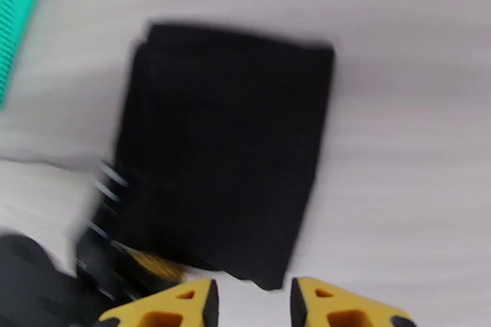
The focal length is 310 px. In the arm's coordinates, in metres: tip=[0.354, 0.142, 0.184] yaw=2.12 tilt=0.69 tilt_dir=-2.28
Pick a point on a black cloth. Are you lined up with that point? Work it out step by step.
Black cloth: at (217, 146)
Where the gripper would land if lowered vertically: (311, 229)
Gap right in the picture ≈ -0.084 m
Gap up in the picture ≈ 0.076 m
Picture right, in the arm's axes = (cos(yaw), sin(yaw)) = (cos(2.12), sin(2.12)) = (-0.522, 0.853)
Picture up, in the arm's axes = (-sin(yaw), cos(yaw)) = (-0.853, -0.522)
Move = gap right × picture right + gap up × picture up = -0.084 × (-0.522, 0.853) + 0.076 × (-0.853, -0.522) = (-0.021, -0.111) m
New position = tip + move = (0.354, 0.142) + (-0.021, -0.111) = (0.333, 0.031) m
Distance to move = √((-0.021)² + (-0.111)²) = 0.113 m
Lined up (within 0.02 m)? 0.113 ≥ 0.02, so no
